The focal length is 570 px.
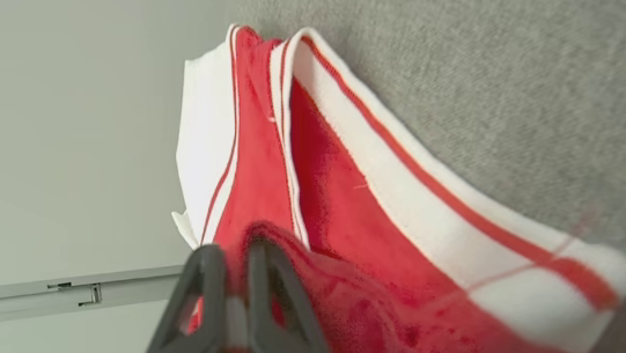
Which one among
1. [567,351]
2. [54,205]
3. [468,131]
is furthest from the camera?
[54,205]

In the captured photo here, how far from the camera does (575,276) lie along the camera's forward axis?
11.2 cm

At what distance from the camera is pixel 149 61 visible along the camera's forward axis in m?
0.626

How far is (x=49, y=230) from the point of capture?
2.282ft

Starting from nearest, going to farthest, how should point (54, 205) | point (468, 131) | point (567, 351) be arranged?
point (567, 351) → point (468, 131) → point (54, 205)

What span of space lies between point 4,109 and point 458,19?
0.576 metres

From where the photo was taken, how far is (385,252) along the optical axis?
6.01 inches

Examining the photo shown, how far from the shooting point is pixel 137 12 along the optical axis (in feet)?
1.929

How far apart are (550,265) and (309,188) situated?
8.1 cm

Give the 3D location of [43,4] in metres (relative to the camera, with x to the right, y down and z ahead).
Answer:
(-0.268, -0.174, 0.543)

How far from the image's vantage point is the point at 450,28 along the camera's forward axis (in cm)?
14.5

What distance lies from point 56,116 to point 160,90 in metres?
0.123

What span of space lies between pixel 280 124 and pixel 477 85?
0.235 ft

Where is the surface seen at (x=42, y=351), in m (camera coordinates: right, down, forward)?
(-0.407, 0.264, 0.794)

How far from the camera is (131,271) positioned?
784 millimetres

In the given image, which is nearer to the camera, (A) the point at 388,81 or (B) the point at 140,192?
(A) the point at 388,81

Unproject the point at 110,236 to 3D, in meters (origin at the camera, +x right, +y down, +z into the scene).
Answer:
(-0.274, 0.081, 0.739)

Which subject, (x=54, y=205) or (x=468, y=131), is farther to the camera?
(x=54, y=205)

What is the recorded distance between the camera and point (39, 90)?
590 millimetres

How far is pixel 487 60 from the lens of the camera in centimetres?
13.6

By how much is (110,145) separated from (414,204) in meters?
0.581

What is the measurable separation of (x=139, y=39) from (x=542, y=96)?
553 mm

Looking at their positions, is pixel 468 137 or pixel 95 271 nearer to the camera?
pixel 468 137
